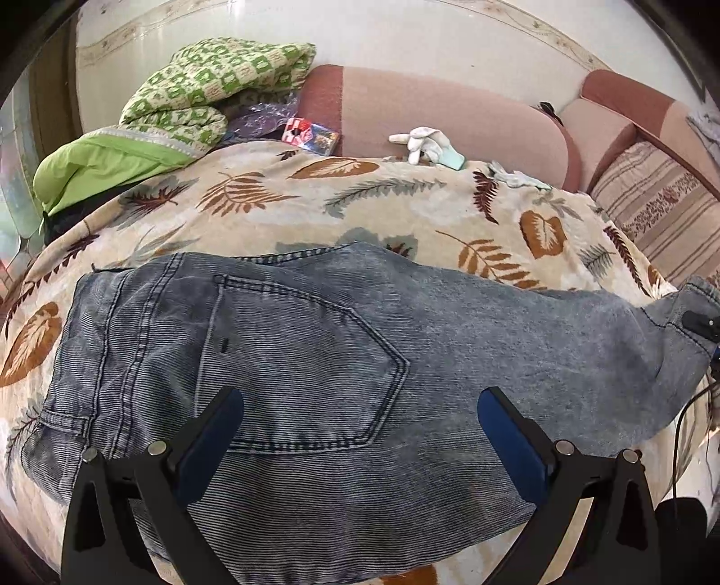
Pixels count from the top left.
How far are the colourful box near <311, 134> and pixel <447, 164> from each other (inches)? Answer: 11.7 in
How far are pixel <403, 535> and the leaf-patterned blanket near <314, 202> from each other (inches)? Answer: 14.2 in
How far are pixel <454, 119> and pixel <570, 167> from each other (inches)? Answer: 15.8 in
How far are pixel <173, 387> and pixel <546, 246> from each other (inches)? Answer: 18.3 in
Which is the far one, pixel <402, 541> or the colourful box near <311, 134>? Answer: the colourful box near <311, 134>
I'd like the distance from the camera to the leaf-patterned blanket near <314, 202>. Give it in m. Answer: 0.346 m
